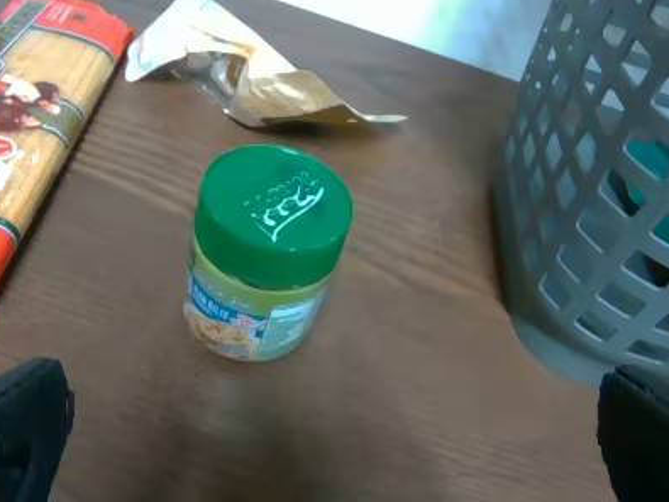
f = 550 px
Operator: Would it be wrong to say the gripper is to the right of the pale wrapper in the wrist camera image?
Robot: no
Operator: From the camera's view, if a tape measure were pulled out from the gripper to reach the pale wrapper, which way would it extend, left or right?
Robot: left
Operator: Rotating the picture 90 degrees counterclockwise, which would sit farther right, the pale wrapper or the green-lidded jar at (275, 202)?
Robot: the green-lidded jar
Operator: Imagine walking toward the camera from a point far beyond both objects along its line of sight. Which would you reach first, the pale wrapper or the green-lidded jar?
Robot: the pale wrapper
